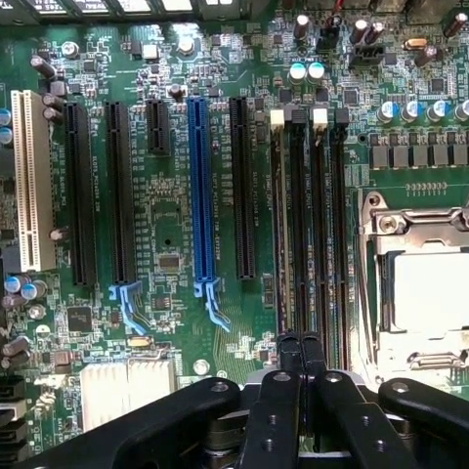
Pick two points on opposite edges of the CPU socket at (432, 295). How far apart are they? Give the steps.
Physical span ≈ 8.4 cm
Opposite edges: (431, 209), (434, 369)
Span in the image = √((434 − 431)² + (369 − 209)²) = 160 px
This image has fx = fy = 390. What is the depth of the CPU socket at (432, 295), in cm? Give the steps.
Depth = focal length × physical span / span in the image = 390 × 8.4 / 160 = 20.5 cm
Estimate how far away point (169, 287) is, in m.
0.198
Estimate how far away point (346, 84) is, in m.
0.198
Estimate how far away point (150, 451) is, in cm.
8.4
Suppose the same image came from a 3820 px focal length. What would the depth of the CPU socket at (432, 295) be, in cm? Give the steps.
Depth = focal length × physical span / span in the image = 3820 × 8.4 / 160 = 200.6 cm
